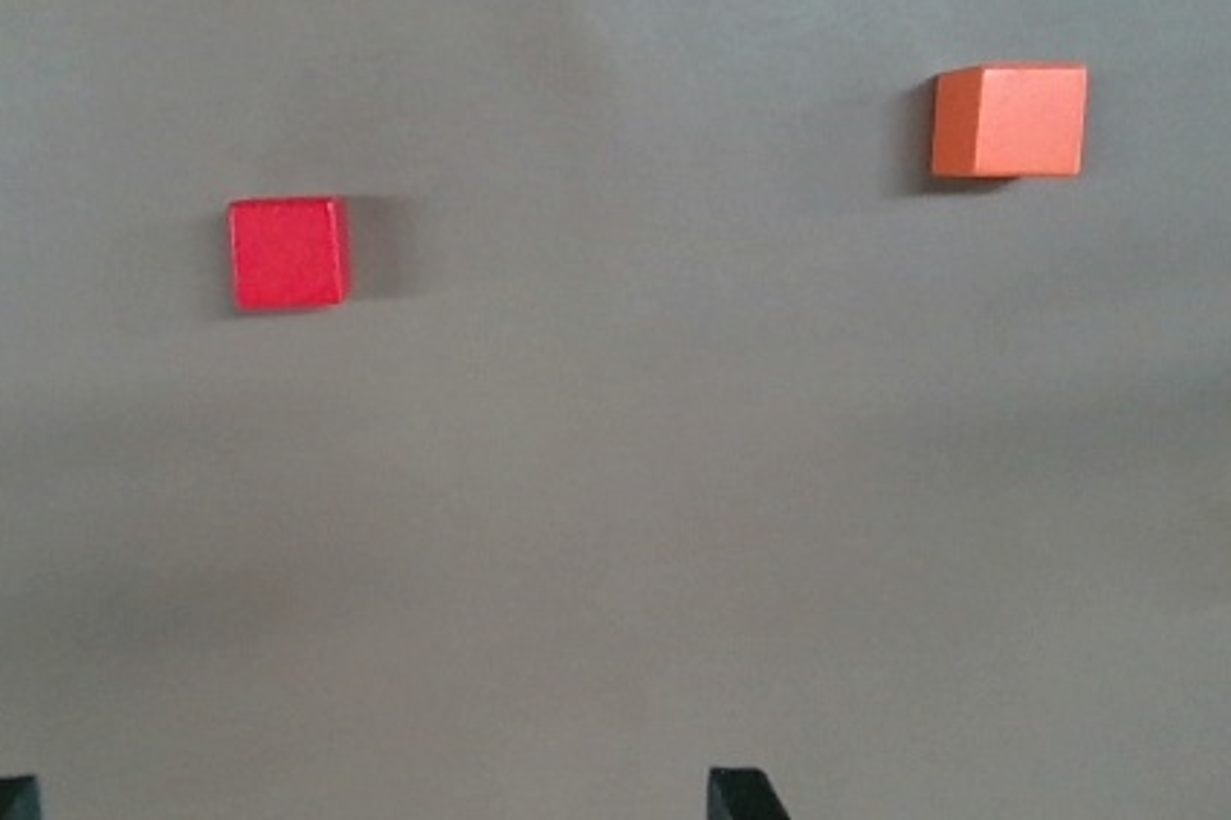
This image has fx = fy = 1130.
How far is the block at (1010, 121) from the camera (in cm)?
50.0
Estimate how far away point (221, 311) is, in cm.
56.2
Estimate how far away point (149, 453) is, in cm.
57.5
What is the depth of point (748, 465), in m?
0.576
